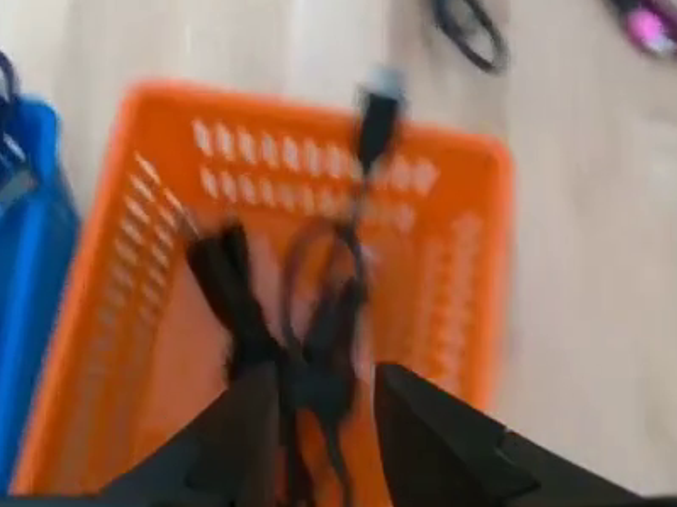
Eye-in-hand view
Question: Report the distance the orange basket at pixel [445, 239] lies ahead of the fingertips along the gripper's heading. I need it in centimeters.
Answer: 7.8 centimeters.

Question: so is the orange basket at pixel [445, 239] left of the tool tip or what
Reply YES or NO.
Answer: NO.

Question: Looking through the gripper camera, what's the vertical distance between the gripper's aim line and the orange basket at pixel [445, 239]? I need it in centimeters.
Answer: Up 1.1 centimeters.

